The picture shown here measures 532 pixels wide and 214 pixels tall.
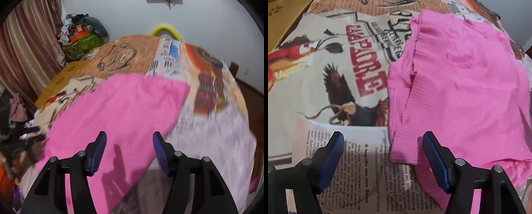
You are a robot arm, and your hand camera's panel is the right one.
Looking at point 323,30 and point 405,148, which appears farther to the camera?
point 323,30

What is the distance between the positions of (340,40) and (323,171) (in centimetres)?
23.9

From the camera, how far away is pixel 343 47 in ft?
0.637

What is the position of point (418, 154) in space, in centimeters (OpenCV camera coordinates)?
(1.8, 4.4, 12.6)

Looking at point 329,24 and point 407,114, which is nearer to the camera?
point 407,114

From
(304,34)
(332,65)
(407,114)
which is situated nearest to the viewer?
(407,114)

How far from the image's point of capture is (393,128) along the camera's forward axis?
140mm

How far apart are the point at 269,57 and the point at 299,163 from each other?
21.4cm

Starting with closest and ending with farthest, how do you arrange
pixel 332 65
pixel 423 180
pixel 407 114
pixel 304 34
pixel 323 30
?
1. pixel 423 180
2. pixel 407 114
3. pixel 332 65
4. pixel 304 34
5. pixel 323 30

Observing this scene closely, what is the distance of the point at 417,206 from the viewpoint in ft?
0.351

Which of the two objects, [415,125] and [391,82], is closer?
[415,125]

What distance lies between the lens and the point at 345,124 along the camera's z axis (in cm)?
14.7

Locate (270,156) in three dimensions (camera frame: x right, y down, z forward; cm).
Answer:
(-15.1, 6.4, 10.9)

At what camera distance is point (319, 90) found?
0.154 m

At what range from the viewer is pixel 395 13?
30.6 cm

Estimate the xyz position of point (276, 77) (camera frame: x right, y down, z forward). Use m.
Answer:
(-0.169, -0.038, 0.138)

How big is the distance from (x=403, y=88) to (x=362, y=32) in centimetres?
20.8

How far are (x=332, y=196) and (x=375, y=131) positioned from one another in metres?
0.084

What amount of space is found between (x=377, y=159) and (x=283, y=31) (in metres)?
0.435

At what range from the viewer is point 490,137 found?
0.453 feet

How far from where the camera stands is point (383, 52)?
0.637 feet

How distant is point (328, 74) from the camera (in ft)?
0.537

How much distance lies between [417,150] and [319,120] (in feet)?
0.367
